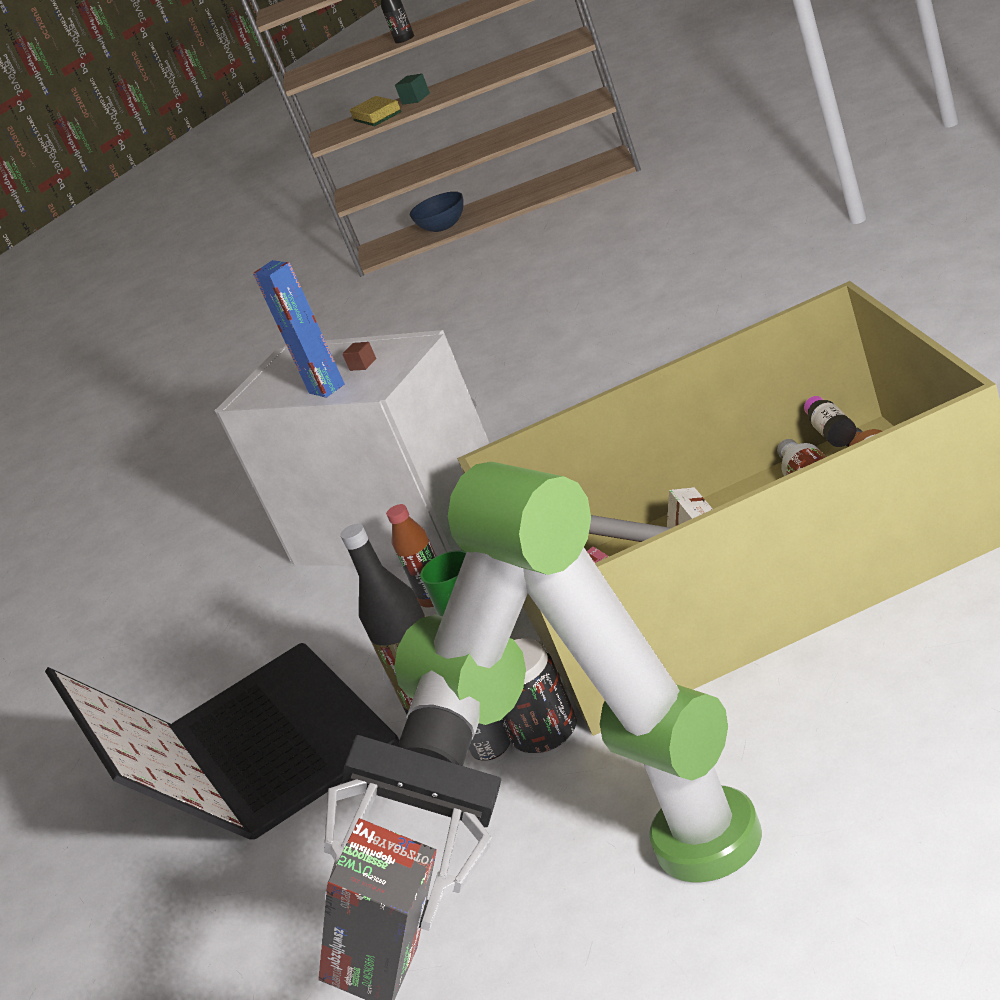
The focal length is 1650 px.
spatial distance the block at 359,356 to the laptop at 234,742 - 0.59 metres
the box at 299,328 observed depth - 2.35 metres
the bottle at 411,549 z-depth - 2.34 metres
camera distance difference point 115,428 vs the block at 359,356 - 0.95 metres
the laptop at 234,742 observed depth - 2.26 metres
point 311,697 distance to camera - 2.29 metres
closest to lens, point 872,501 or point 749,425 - point 872,501
